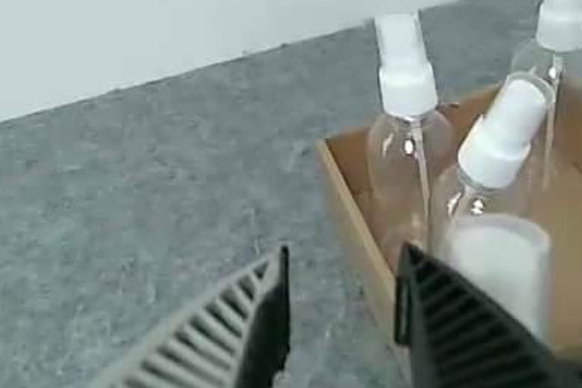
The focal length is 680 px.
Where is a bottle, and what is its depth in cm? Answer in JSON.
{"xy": [411, 139], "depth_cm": 27.7}
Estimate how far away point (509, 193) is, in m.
0.249
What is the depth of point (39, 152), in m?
0.401
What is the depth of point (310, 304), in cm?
32.0
